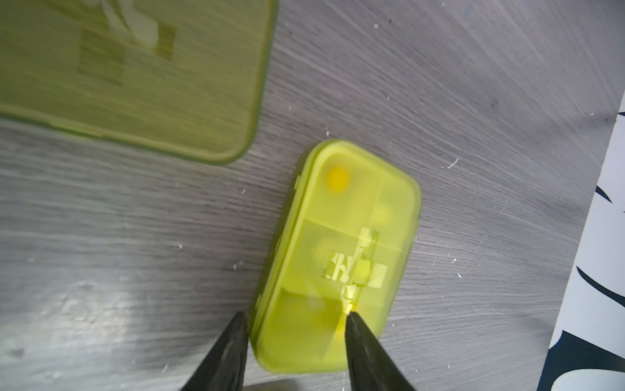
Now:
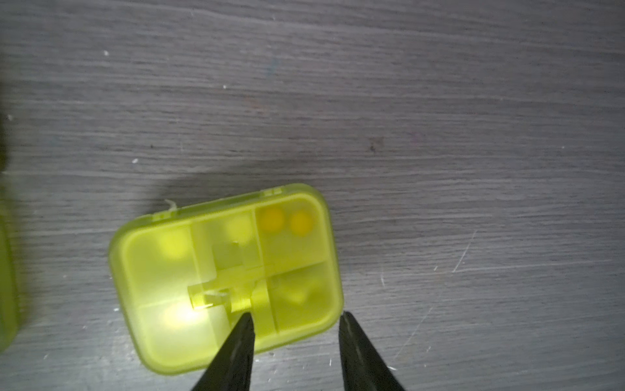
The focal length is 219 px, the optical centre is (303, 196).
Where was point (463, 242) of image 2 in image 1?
[508, 194]
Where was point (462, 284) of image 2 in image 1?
[501, 223]
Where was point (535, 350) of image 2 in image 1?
[514, 280]
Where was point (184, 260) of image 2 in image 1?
moved
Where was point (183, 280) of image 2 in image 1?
moved
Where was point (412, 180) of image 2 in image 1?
[500, 139]
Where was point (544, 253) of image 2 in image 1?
[532, 216]
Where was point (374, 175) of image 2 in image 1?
[487, 125]
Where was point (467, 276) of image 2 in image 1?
[504, 218]
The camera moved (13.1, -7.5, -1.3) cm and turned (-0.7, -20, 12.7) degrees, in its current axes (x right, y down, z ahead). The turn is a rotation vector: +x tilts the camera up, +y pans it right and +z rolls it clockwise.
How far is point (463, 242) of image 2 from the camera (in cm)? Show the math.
Same point in image 1: (508, 194)
Lens distortion: small
With the camera's turn undone = (508, 194) rotated by (0.7, 20, -12.7) degrees = (724, 105)
Parallax in x = 724 - 463 = 261 px
Pixels from centre = 724 - 303 = 421 px
Depth = (focal length * move right - pixels from centre * move ahead) / parallax = (219 * 13.1 - 421 * (-1.3)) / 261 = (2868.9 - (-547.3)) / 261 = 3416.2 / 261 = 13.1 cm
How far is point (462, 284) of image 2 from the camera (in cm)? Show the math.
Same point in image 1: (501, 223)
Lens distortion: small
With the camera's turn undone = (501, 223) rotated by (0.7, 20, -12.7) degrees = (718, 153)
Parallax in x = 718 - 462 = 256 px
Pixels from centre = 718 - 303 = 415 px
Depth = (focal length * move right - pixels from centre * move ahead) / parallax = (219 * 13.1 - 415 * (-1.3)) / 256 = (2868.9 - (-539.5)) / 256 = 3408.4 / 256 = 13.3 cm
